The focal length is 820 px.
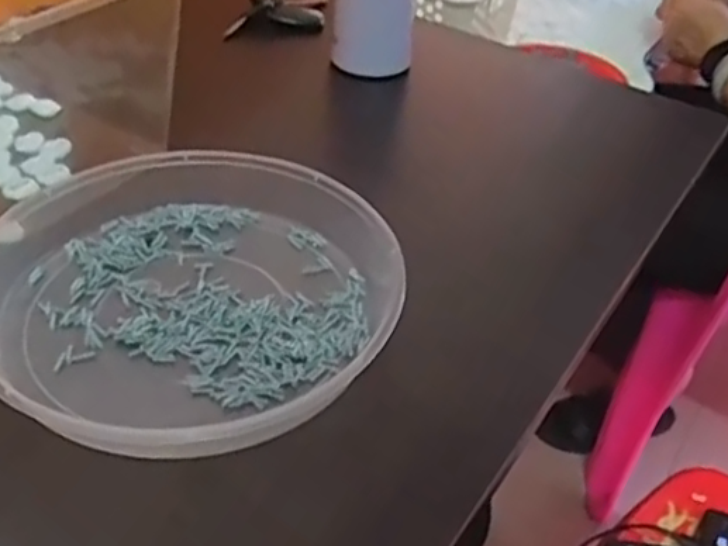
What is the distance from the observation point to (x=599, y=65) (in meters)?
1.027

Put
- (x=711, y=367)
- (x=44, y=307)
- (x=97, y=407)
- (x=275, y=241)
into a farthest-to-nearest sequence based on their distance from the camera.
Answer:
(x=711, y=367), (x=275, y=241), (x=44, y=307), (x=97, y=407)

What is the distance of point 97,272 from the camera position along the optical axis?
0.498 meters

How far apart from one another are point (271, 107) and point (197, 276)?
375 mm

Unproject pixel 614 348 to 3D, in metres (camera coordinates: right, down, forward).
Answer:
(0.388, 0.116, 1.263)

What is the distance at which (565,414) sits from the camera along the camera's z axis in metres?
1.358

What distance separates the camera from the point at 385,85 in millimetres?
761

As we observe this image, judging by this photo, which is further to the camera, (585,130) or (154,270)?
(585,130)

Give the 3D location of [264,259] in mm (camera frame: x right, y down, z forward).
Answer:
(-63, -8, 520)

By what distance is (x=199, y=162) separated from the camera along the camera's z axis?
54.7 cm

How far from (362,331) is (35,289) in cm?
19.5

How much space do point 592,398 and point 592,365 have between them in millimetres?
79

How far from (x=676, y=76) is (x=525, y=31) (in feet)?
0.701

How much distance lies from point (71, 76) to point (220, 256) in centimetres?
30.0

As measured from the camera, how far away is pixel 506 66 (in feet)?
2.584

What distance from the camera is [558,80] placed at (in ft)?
2.538

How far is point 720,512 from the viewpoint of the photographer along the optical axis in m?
0.748

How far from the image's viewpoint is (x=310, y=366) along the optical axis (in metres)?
0.447

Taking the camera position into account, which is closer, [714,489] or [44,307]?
[44,307]

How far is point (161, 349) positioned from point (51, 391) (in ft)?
0.196

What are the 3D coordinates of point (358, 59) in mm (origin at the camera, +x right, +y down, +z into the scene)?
(-5, -193, 742)

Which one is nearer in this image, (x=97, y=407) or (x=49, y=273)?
(x=97, y=407)

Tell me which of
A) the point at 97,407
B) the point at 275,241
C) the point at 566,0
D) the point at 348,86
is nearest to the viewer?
the point at 97,407
